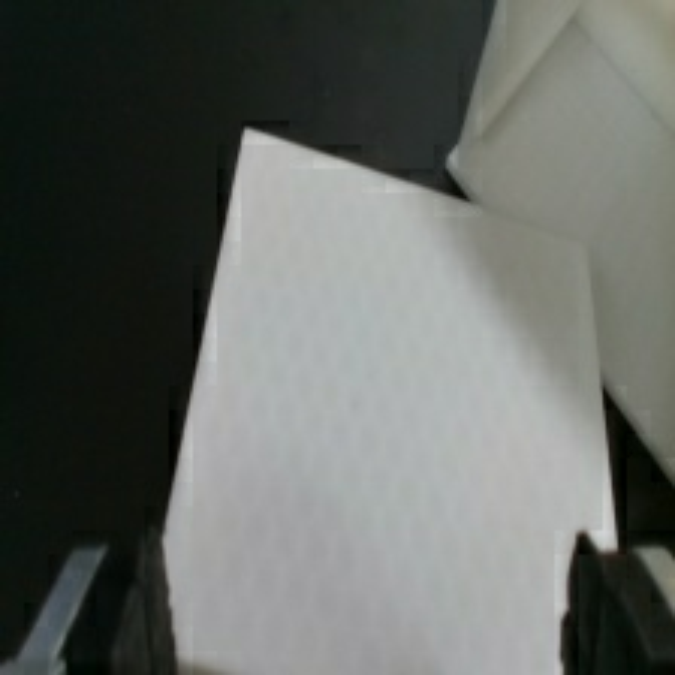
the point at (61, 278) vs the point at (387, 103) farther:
the point at (387, 103)
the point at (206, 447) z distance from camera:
111 mm
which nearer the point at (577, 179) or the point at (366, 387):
the point at (366, 387)
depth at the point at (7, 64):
191 mm
